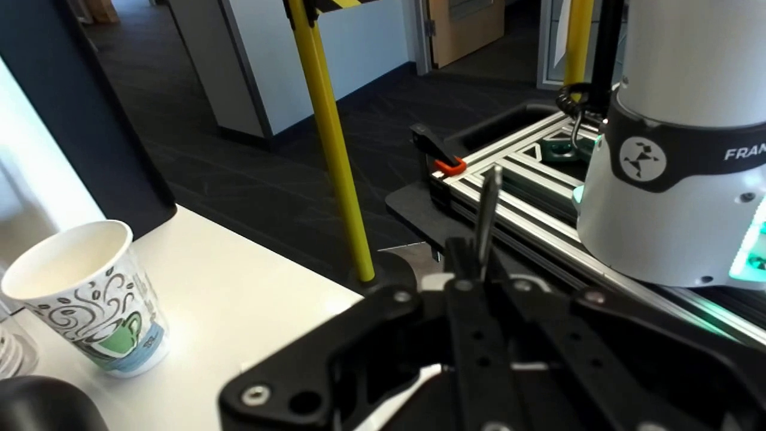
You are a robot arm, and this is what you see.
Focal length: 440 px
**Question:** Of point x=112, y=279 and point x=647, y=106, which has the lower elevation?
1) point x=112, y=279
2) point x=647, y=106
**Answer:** 1) point x=112, y=279

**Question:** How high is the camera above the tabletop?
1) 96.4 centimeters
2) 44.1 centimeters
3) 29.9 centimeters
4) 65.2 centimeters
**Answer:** 3) 29.9 centimeters

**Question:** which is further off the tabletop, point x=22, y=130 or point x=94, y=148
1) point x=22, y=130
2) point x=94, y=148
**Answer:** 1) point x=22, y=130

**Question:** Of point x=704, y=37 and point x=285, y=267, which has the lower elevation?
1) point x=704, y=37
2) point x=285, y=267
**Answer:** 2) point x=285, y=267

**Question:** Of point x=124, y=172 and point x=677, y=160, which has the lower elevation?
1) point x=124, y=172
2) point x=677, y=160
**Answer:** 1) point x=124, y=172

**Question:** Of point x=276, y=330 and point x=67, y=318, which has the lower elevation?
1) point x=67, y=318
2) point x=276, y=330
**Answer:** 2) point x=276, y=330

